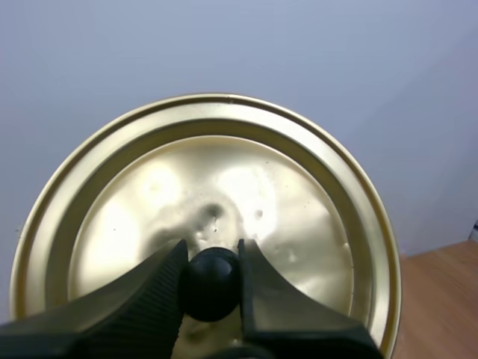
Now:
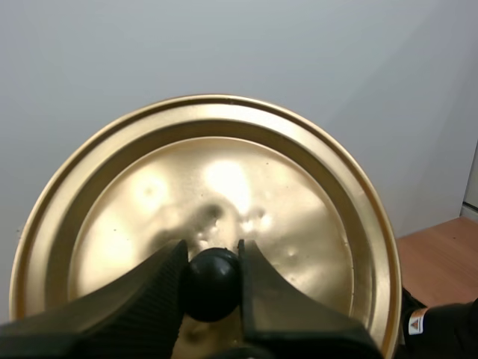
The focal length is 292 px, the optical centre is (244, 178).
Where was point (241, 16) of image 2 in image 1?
out of view
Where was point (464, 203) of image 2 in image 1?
[475, 226]
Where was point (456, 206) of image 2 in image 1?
[467, 228]
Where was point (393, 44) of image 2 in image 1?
[438, 51]
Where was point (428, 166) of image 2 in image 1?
[447, 186]
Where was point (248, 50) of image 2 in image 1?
[282, 38]
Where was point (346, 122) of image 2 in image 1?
[374, 131]
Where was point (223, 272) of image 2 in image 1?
moved
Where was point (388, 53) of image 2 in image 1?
[430, 60]
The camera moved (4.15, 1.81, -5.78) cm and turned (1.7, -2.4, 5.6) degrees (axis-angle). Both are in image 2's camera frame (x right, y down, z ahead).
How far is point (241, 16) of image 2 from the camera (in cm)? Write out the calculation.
Same point in image 1: out of view, so can't triangulate
Depth by eye ≈ 40.6 cm
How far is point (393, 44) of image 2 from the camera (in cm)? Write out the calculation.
Same point in image 1: (438, 51)
Lens distortion: small
Corrected for the turn = (438, 51) rotated by (-1.7, 2.4, -5.6) degrees = (440, 39)
Shift in x = 440 - 393 = 47 px
Pixels from centre = 440 - 244 = 196 px
Depth = (focal length · move right - pixels from centre · move ahead) / shift = (292 · 4.15 - 196 · (-5.78)) / 47 = (1211.8 - (-1132.88)) / 47 = 2344.68 / 47 = 49.9 cm
